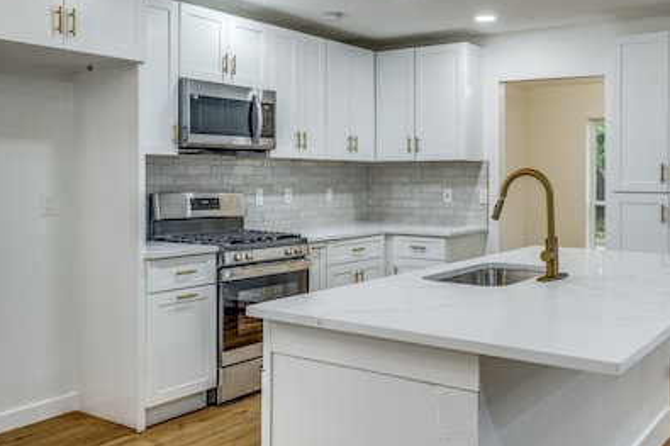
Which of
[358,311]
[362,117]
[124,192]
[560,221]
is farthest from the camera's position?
[560,221]

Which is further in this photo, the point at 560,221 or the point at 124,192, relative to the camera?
the point at 560,221

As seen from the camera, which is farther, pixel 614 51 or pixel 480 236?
pixel 480 236

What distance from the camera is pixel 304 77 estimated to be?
476 centimetres

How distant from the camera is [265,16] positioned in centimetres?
469

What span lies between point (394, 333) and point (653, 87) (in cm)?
335

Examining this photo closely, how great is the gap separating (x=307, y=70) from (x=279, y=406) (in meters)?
3.07

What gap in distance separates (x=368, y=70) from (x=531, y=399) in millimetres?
3733

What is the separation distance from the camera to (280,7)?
14.4ft

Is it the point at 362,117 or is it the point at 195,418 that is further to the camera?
the point at 362,117

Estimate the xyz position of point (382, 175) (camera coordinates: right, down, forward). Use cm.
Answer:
(41, -40, 590)

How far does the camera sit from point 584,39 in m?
4.80

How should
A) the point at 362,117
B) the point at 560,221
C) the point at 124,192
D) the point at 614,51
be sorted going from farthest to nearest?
the point at 560,221 > the point at 362,117 > the point at 614,51 > the point at 124,192

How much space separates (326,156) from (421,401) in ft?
10.8

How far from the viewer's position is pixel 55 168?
3844 millimetres

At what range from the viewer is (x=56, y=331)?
390 cm

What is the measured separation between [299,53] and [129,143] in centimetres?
154

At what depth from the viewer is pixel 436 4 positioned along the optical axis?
4199mm

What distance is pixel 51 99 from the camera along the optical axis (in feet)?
12.5

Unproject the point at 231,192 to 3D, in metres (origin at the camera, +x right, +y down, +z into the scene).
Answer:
(-0.67, -0.20, 4.64)

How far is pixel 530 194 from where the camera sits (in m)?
7.05

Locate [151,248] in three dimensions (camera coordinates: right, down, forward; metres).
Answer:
(-0.95, 0.13, 3.79)

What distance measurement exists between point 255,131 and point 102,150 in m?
0.89
